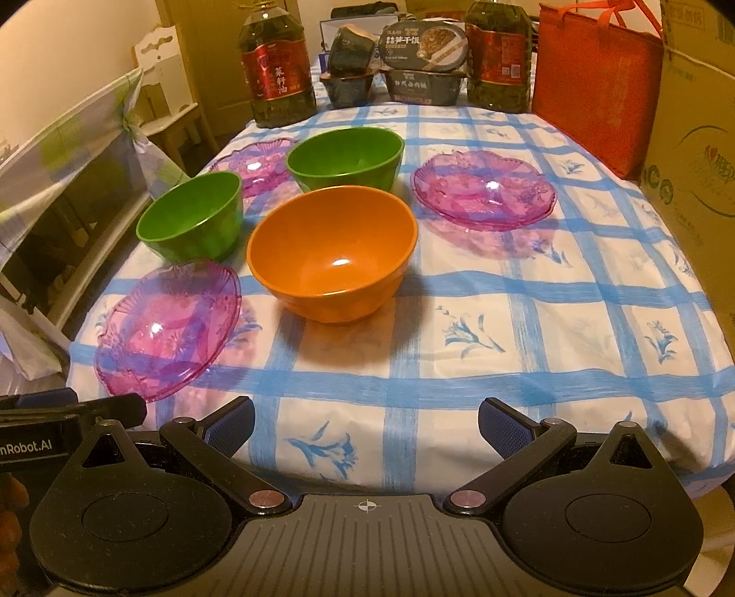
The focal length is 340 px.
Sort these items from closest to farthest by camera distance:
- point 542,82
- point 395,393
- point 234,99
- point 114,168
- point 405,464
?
point 405,464, point 395,393, point 542,82, point 114,168, point 234,99

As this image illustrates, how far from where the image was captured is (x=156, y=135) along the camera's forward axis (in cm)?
125.3

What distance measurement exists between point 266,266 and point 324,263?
7.2cm

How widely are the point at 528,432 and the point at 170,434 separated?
101 mm

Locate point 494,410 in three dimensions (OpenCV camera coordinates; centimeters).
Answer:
(4.6, 3.3, 11.4)

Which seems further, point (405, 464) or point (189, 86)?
point (189, 86)

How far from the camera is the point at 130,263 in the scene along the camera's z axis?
43.5 cm

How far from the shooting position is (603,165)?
18.78 inches

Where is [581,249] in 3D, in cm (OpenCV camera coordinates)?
(25.7, -8.1, 34.6)

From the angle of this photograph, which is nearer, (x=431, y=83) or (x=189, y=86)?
(x=431, y=83)

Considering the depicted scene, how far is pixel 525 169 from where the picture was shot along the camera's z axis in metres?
0.40

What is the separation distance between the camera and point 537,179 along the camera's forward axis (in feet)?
1.27

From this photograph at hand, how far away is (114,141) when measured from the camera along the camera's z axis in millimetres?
752

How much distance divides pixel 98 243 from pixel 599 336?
1.18 metres

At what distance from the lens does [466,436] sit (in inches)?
9.47

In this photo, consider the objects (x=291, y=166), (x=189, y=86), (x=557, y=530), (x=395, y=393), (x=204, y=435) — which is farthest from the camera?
(x=189, y=86)

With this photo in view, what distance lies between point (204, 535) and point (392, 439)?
219mm

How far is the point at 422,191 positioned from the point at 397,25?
0.55 meters

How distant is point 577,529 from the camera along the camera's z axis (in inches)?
1.66

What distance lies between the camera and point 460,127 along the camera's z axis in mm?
585

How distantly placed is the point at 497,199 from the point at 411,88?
1.455 feet

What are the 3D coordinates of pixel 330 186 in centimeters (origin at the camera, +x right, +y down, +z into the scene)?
(-3.9, -14.5, 36.0)

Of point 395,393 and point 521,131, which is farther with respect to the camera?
point 521,131
